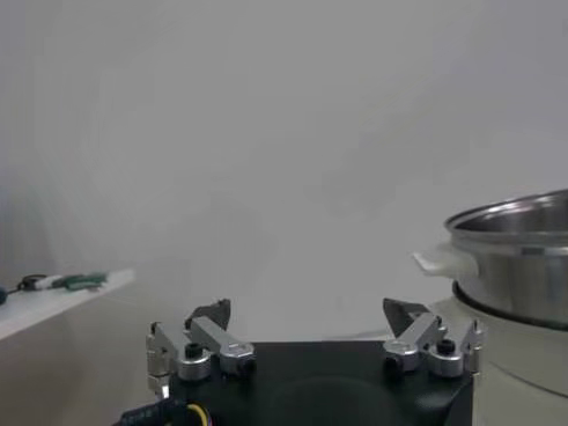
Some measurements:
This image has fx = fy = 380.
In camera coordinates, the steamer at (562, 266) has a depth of 26 centimeters.
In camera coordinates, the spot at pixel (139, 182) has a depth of 76 centimeters.
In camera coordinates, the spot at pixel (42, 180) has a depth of 79 centimeters.
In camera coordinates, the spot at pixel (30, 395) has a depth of 83 centimeters.
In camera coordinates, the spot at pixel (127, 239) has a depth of 77 centimeters.
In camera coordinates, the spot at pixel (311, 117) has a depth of 69 centimeters.
